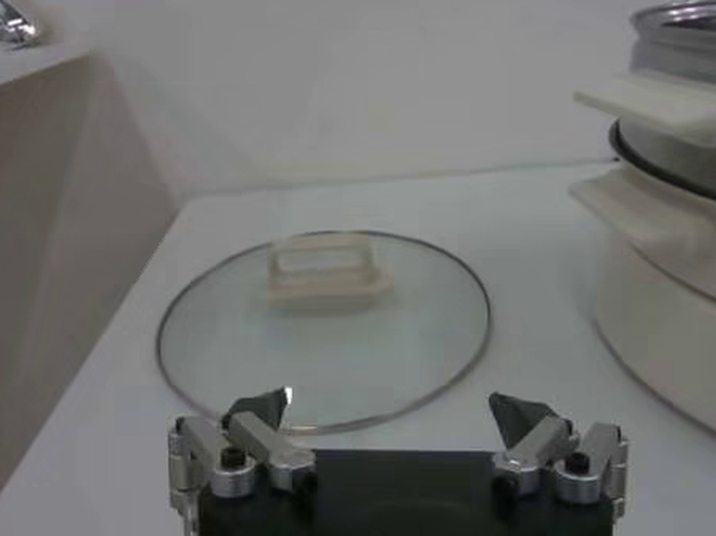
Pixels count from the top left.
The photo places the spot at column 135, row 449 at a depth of 0.344 meters.
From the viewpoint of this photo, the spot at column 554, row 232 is 0.545 meters away.
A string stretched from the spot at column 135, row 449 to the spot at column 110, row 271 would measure 0.490 meters.
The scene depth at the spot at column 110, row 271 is 0.769 meters.
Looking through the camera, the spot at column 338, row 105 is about 0.659 meters away.
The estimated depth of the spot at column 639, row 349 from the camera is 0.341 meters.
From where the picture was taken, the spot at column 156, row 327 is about 0.456 meters away.
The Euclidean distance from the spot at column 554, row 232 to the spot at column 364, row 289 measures 0.240 meters.
